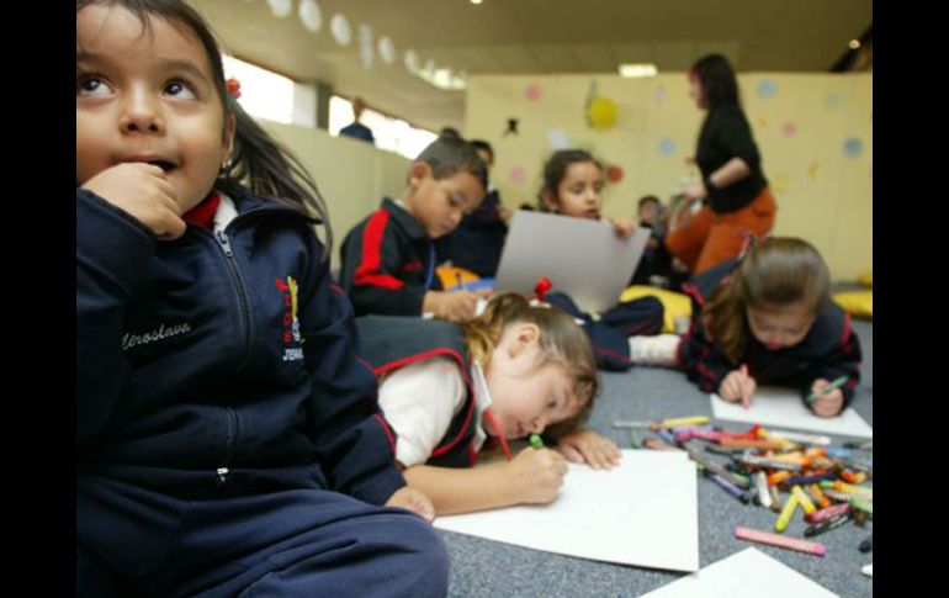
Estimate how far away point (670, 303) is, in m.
1.607
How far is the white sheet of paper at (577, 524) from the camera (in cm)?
60.4
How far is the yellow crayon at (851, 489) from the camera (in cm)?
69.9
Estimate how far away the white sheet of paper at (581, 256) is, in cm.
133.5
